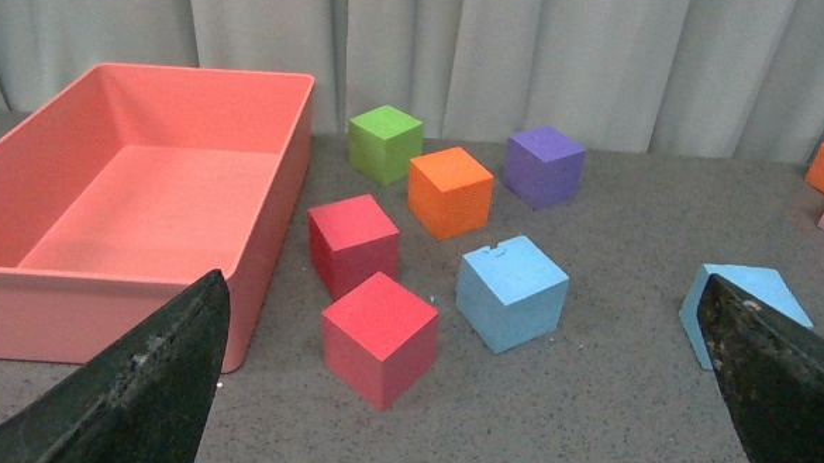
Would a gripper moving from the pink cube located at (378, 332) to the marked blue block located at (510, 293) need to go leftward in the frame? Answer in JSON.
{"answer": "no"}

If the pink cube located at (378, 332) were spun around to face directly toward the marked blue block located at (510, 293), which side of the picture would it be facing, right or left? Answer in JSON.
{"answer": "right"}

